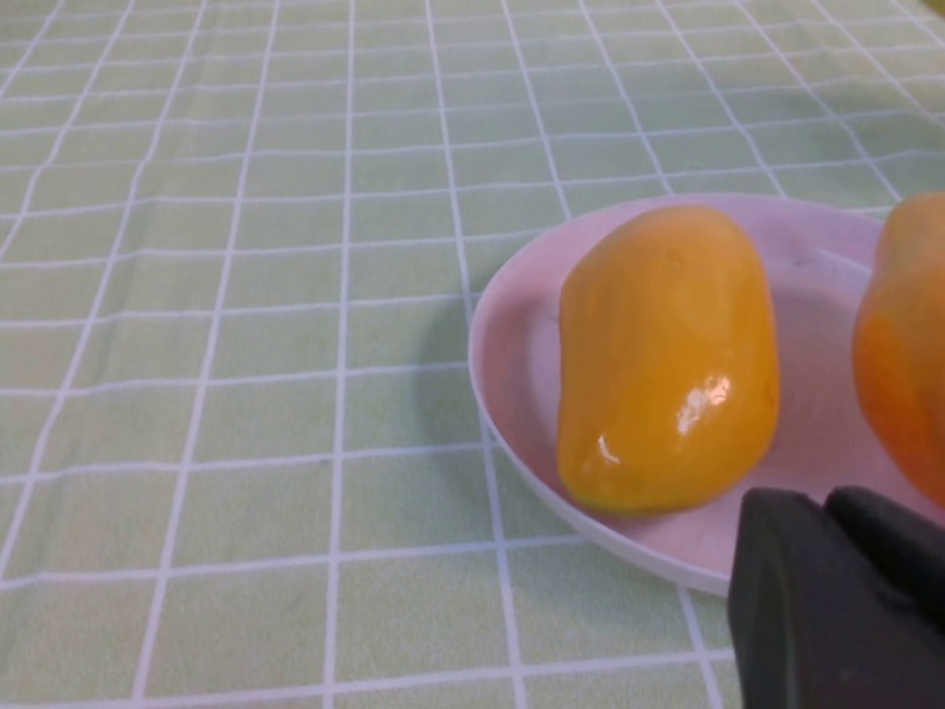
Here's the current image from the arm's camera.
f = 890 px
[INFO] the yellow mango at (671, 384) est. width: 5.9 cm
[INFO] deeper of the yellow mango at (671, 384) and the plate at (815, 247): the plate
